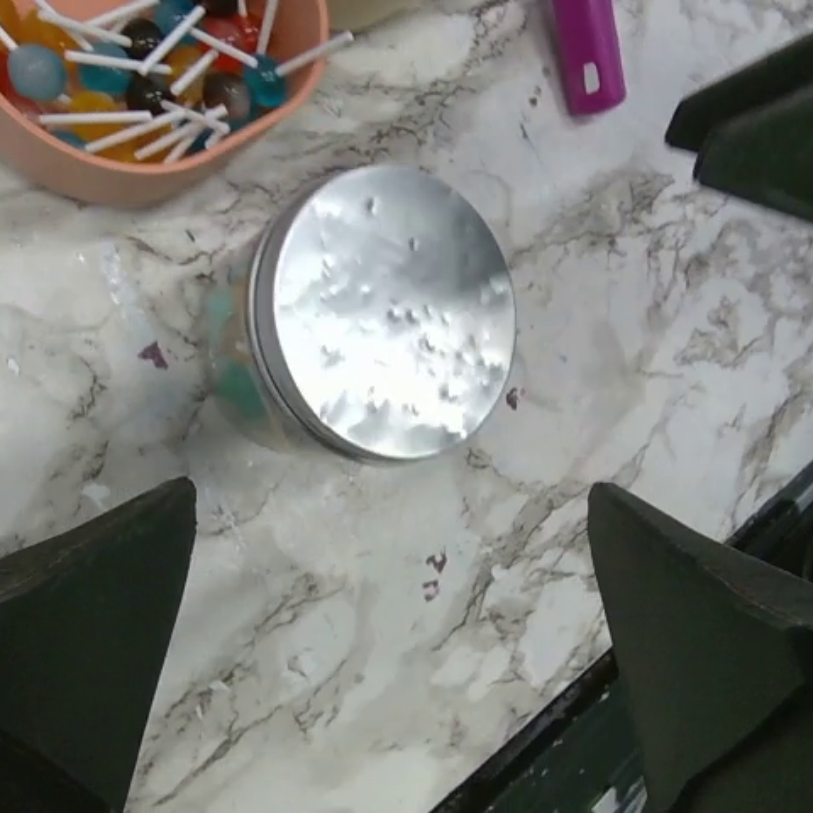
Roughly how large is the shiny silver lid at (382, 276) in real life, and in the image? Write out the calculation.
Physical size ~ 8.0 cm
Endpoints: (382, 165), (382, 458)
Size in the image = 458 - 165 = 293 px
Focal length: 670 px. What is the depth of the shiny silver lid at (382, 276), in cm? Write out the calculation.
Depth = focal length * physical size / size in the image = 670 * 8.0 / 293 = 18.3 cm
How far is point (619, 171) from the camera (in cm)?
34.0
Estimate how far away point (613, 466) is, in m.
0.335
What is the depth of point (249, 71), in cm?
20.2
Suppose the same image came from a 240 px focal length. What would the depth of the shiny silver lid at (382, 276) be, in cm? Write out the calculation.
Depth = focal length * physical size / size in the image = 240 * 8.0 / 293 = 6.6 cm
